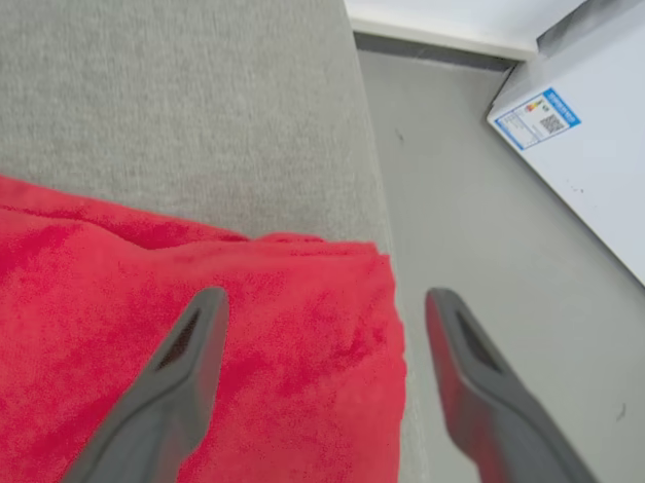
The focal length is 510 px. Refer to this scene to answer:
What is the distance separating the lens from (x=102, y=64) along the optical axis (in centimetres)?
19.7

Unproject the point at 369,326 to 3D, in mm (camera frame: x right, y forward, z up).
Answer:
(18, 189, -32)

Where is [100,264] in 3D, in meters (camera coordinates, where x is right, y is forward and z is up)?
(-0.070, 0.156, -0.007)

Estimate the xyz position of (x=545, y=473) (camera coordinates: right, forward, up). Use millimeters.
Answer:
(30, 66, -31)

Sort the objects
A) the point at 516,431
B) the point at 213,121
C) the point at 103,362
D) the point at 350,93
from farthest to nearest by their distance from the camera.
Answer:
the point at 350,93
the point at 213,121
the point at 103,362
the point at 516,431

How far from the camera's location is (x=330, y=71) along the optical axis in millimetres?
256

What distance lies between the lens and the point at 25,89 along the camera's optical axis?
181 millimetres

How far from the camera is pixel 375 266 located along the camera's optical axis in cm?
19.4

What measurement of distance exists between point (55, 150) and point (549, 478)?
0.183 meters

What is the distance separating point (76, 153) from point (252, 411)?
0.113 metres

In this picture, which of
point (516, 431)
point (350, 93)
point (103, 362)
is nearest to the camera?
point (516, 431)

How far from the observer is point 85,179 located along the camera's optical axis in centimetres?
18.3

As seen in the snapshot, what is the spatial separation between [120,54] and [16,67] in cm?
3.8

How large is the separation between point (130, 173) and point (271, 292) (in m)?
0.072

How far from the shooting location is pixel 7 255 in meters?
0.146

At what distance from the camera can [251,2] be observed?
242mm

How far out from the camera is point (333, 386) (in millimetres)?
180

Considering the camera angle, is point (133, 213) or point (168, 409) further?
point (133, 213)

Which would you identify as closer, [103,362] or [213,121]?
[103,362]

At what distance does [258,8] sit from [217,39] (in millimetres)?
32

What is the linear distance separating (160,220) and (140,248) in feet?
0.068

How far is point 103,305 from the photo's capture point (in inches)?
6.12

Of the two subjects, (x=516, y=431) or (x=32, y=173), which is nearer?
(x=516, y=431)
